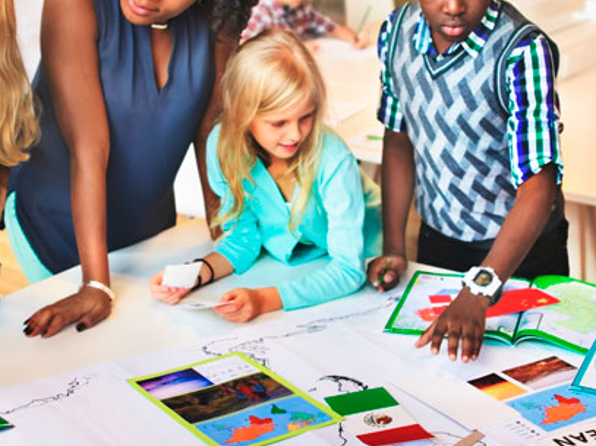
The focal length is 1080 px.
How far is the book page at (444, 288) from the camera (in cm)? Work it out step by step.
Endpoints: (393, 309), (518, 322)
Physical size: about 20.5 cm
Size in pixels = sqrt((518 - 393)^2 + (322 - 309)^2) = 126 px
Distance from the camera = focal length * physical size / size in pixels = 1080 * 20.5 / 126 = 175.7 cm
